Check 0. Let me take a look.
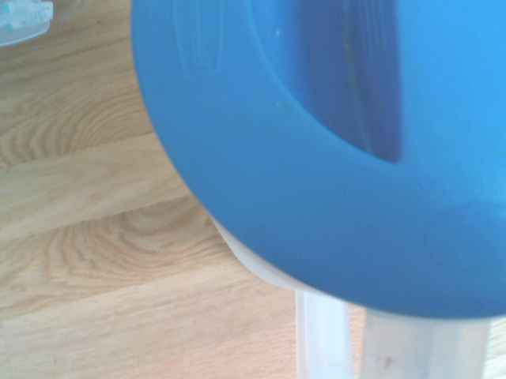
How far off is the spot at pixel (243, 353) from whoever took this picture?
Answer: 317 mm
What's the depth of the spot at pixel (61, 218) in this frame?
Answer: 330 mm
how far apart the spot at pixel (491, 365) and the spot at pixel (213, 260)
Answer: 197 mm
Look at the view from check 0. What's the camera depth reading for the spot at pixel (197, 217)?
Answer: 334 mm
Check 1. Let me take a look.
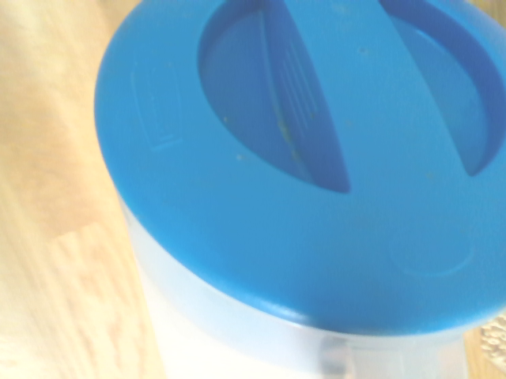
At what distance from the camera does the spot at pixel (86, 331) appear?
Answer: 404 mm
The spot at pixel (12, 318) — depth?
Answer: 384 mm
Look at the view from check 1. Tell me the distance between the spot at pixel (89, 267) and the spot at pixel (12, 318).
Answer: 71 mm
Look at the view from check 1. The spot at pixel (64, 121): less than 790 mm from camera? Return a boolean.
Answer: true
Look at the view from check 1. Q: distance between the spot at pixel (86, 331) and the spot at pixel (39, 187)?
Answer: 129 mm
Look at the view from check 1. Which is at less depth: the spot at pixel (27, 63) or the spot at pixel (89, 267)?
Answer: the spot at pixel (27, 63)
